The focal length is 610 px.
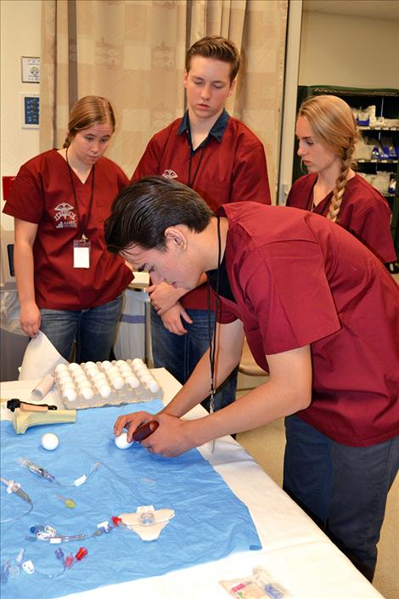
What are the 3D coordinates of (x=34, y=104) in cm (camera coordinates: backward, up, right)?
(-293, 93, -79)

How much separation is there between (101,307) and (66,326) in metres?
0.14

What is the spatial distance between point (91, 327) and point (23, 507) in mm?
1076

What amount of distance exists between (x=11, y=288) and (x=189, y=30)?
1.57 meters

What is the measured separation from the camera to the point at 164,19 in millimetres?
3021

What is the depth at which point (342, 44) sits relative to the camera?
5.67 m

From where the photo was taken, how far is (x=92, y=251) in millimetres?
2109

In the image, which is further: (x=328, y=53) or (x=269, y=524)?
(x=328, y=53)

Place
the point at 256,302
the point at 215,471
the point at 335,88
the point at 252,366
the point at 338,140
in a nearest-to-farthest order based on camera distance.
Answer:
the point at 256,302, the point at 215,471, the point at 338,140, the point at 252,366, the point at 335,88

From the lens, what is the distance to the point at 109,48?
9.71 feet

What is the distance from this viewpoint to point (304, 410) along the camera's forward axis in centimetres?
132

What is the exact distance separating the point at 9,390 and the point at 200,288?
2.01 ft

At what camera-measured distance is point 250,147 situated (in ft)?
6.15

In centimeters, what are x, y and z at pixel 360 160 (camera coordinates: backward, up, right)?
(-539, 122, 141)

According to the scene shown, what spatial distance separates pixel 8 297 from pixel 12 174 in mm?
681

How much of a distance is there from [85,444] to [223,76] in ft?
3.70

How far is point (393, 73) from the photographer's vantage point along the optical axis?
585cm

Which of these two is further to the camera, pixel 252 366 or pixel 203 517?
pixel 252 366

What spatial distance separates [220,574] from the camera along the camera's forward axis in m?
0.97

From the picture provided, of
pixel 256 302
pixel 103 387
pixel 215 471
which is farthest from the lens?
pixel 103 387

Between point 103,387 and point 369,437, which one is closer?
point 369,437

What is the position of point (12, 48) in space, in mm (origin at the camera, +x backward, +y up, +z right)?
(-2844, 1160, -867)

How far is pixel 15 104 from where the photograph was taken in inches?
115
